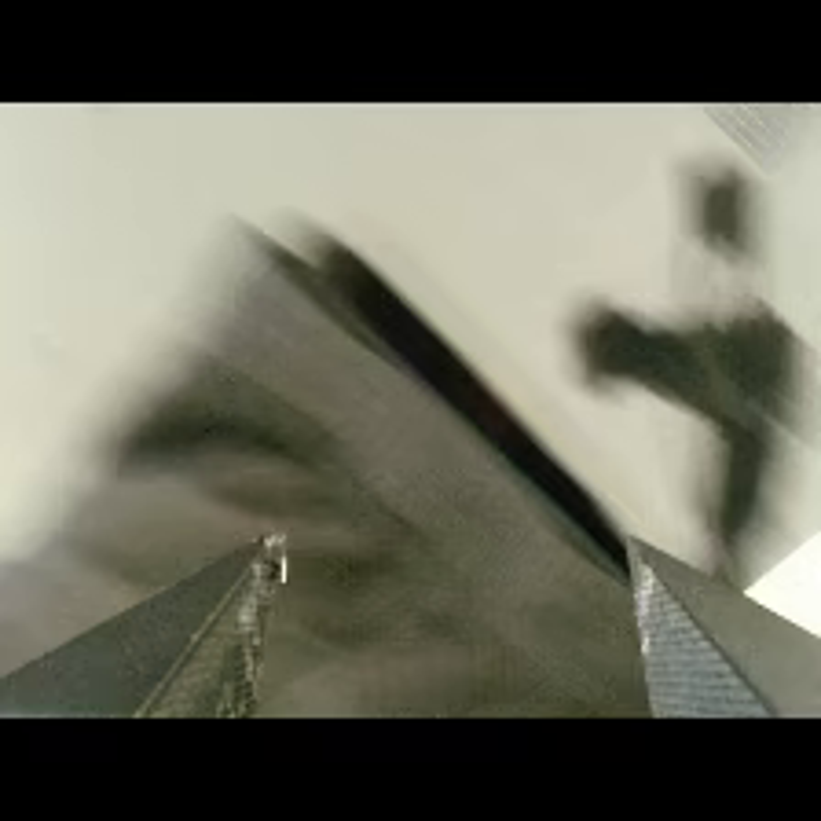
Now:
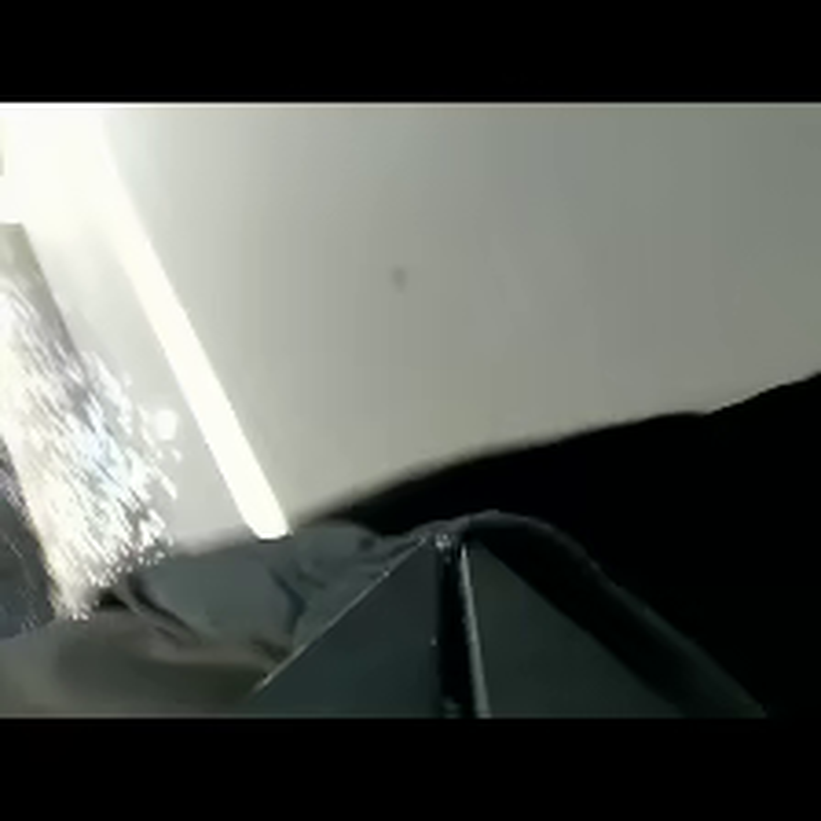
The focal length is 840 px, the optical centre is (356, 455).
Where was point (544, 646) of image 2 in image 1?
on the gripper
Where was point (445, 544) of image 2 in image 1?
on the gripper
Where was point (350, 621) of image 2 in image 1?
on the gripper
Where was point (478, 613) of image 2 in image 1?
on the gripper
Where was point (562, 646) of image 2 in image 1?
on the gripper
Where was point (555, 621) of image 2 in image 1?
on the gripper
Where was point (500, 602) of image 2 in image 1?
on the gripper
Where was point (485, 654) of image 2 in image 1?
on the gripper
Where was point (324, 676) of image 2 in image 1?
on the gripper
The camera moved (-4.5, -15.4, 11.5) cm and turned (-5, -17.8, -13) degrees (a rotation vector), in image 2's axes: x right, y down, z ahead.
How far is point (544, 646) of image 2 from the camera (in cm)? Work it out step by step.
In image 1: it moves with the camera, so can't triangulate
Depth: about 11.6 cm
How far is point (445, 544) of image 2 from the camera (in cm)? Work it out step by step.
In image 1: it moves with the camera, so can't triangulate
Depth: about 15.9 cm
